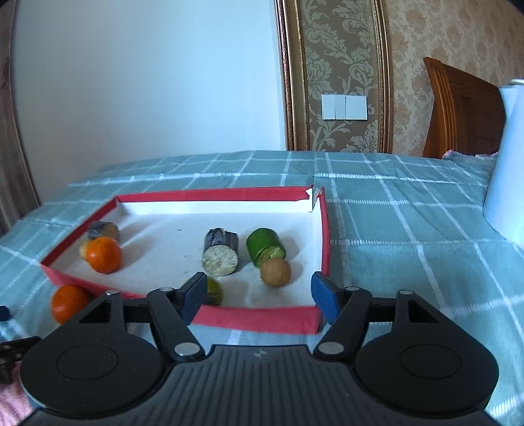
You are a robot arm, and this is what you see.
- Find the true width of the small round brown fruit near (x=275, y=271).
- 1.0 inches
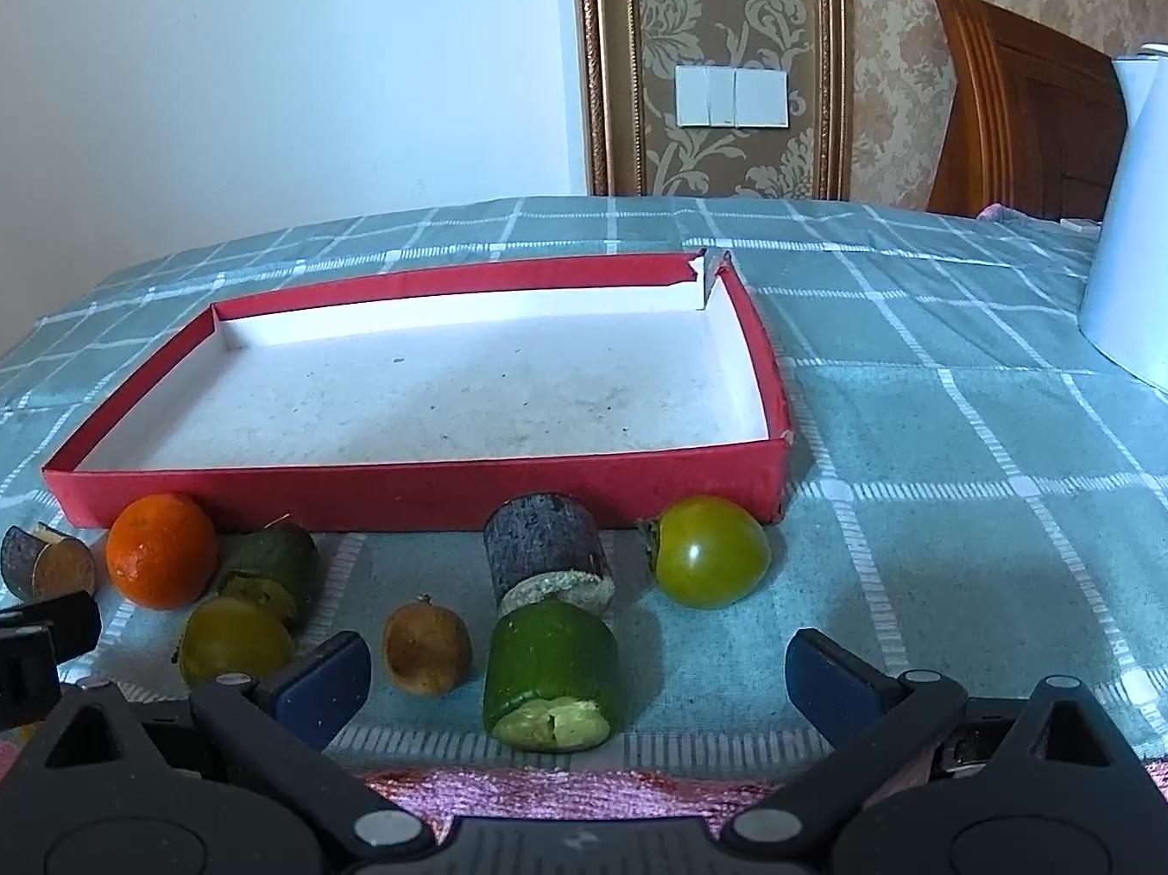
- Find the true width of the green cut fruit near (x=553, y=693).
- 1.3 inches
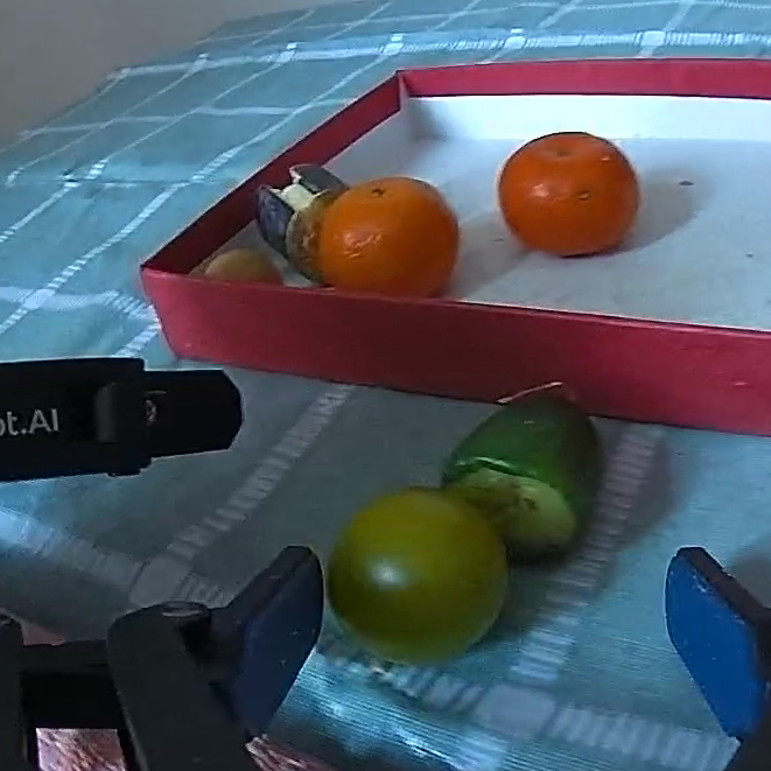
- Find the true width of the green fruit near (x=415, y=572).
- 1.2 inches
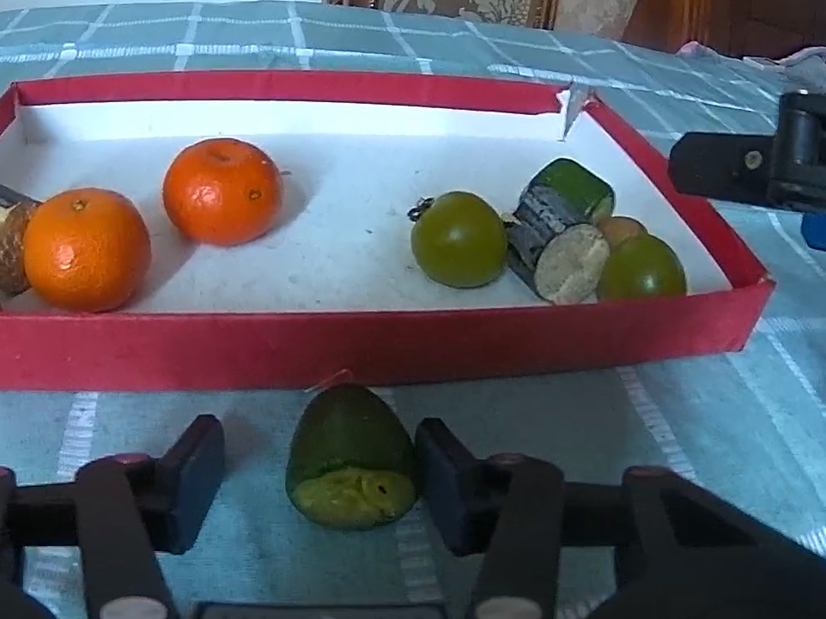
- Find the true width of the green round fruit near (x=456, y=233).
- 1.4 inches
